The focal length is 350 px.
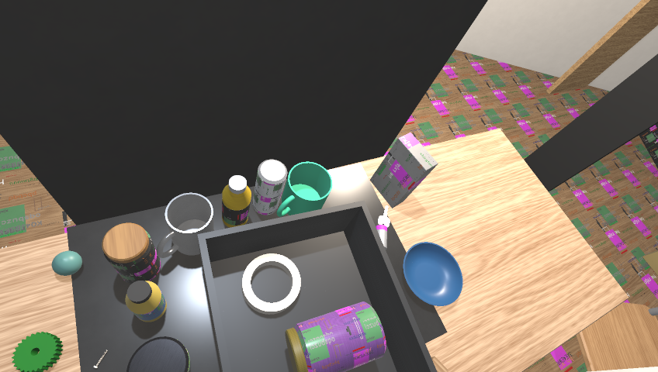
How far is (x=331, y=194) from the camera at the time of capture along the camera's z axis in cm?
79.3

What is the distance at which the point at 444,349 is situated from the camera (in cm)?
67.8

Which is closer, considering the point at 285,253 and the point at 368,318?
the point at 368,318

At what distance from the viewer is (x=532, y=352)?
28.49 inches

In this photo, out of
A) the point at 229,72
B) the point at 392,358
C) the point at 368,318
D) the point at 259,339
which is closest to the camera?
the point at 368,318

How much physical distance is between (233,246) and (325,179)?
0.756 feet

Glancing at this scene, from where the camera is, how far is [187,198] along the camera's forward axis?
605 millimetres

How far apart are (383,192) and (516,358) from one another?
1.418 feet

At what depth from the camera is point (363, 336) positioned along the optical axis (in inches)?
20.81

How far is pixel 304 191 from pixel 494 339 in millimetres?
499

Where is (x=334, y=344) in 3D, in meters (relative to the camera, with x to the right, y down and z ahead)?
(0.007, 0.234, 0.516)

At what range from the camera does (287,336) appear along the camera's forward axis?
0.54 m

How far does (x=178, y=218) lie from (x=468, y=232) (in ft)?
2.11

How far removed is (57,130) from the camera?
2.619 ft

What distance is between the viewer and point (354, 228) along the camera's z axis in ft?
2.29

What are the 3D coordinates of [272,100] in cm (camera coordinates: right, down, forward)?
(-16.3, -24.8, 101.1)

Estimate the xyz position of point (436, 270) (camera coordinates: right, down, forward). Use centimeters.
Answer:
(23.3, 18.4, 75.8)

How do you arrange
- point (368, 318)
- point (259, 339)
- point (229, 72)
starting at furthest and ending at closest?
1. point (229, 72)
2. point (259, 339)
3. point (368, 318)

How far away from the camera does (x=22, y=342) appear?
0.50 meters

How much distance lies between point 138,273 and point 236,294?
0.541 ft

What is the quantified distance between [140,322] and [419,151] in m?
0.58

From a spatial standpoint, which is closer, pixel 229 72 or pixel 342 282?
pixel 342 282
